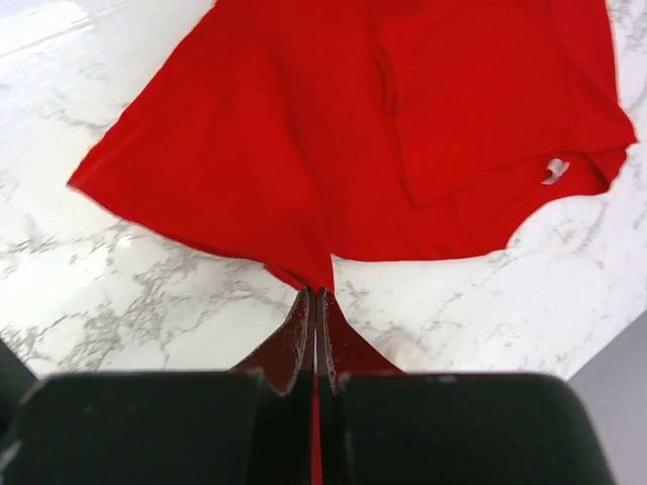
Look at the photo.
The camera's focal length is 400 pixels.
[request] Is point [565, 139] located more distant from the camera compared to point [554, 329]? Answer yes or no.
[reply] no
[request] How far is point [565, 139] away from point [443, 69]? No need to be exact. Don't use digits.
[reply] one hundred sixty-four millimetres
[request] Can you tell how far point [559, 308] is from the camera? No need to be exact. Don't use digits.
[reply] four hundred forty-four millimetres
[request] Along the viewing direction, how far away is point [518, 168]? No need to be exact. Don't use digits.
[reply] three hundred seventy-two millimetres
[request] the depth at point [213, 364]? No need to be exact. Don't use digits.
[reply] two hundred ninety-four millimetres
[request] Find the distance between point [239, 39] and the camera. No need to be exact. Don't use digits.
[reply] two hundred fifty-three millimetres
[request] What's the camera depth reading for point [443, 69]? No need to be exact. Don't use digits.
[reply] three hundred sixteen millimetres
